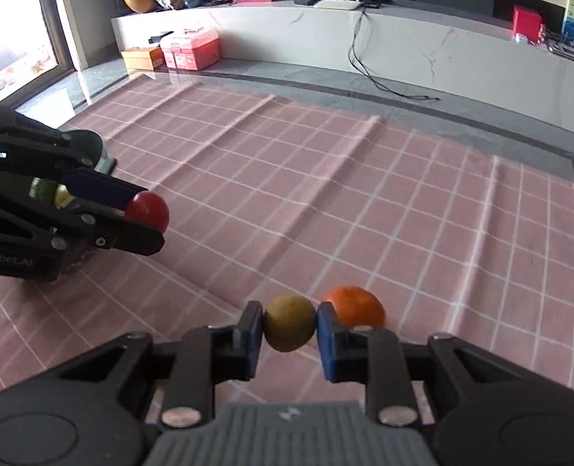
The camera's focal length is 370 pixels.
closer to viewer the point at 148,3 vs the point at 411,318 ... point at 411,318
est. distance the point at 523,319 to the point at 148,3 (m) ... 2.447
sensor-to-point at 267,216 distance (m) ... 0.367
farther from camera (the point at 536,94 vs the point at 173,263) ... point at 536,94
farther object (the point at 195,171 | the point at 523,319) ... point at 195,171
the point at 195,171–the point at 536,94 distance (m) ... 1.443
